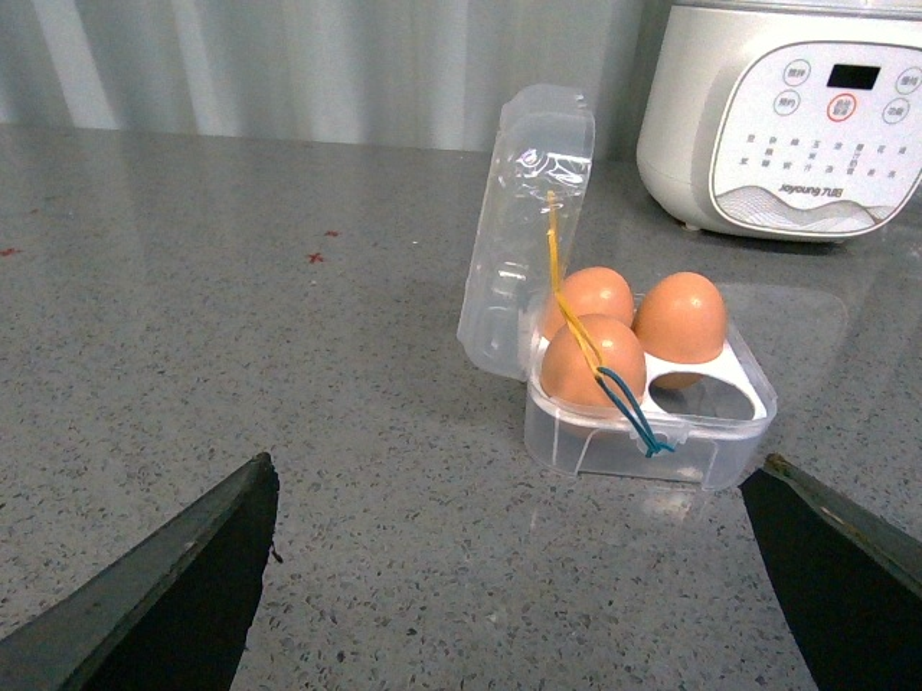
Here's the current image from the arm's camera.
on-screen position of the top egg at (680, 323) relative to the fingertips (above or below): above
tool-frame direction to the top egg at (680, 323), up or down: down
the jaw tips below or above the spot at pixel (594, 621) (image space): above
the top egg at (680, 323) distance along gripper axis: 14.5 centimeters
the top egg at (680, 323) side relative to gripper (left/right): right
